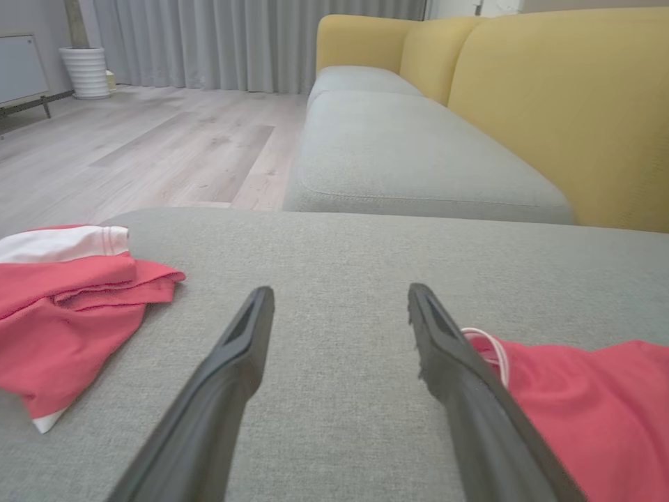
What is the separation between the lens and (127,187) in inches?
54.28

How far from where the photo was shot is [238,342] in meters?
0.08

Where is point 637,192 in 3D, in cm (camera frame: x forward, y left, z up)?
(57.7, -53.2, 10.4)

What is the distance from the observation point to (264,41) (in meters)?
3.31

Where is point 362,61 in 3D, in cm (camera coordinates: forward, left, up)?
(259.8, -20.7, 142.4)

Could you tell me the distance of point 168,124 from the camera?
224.2cm

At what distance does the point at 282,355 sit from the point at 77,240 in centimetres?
18.6

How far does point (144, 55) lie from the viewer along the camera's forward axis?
3.36 metres

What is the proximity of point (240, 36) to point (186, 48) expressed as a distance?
1.784 ft

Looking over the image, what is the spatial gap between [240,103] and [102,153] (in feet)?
4.99

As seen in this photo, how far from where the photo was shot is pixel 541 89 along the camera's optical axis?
2.753ft

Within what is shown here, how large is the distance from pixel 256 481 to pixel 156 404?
0.08m

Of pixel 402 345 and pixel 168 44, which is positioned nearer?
pixel 402 345

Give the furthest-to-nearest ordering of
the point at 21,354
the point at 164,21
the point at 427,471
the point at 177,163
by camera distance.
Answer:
the point at 164,21
the point at 177,163
the point at 21,354
the point at 427,471

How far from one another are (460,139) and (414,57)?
1.53 meters

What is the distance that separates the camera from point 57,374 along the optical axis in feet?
0.66

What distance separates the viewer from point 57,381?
0.650ft

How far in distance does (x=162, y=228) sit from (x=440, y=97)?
5.039ft

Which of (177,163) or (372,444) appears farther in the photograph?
(177,163)

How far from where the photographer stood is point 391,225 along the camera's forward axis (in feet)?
1.43

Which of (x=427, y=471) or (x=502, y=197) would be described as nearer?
(x=427, y=471)

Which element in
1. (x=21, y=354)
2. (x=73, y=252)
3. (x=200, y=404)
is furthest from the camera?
(x=73, y=252)

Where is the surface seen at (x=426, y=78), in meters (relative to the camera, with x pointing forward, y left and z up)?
(1.824, -0.486, 0.916)
